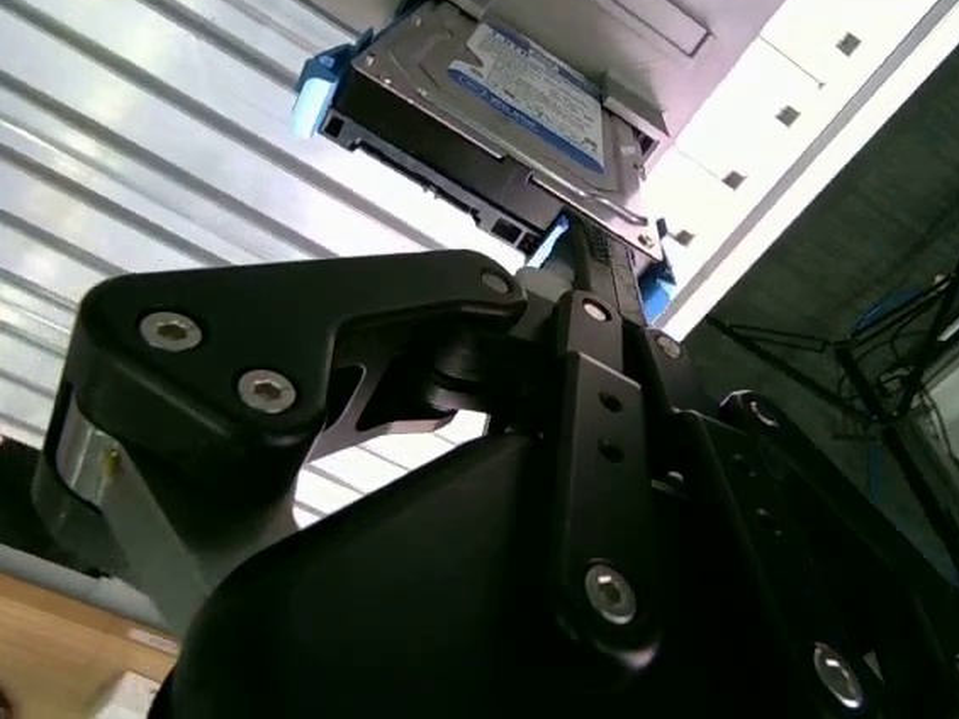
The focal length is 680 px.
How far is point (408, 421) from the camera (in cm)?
11.2
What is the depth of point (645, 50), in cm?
30.0
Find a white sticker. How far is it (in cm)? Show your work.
Pixel: (530, 85)
Endpoints: (469, 45), (601, 134)
Span in the image = sqrt((601 - 469)^2 + (134 - 45)^2) = 159 px
True span ≈ 5.6 cm
Depth = focal length * true span / span in the image = 680 * 5.6 / 159 = 23.9 cm
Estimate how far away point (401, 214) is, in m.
0.36
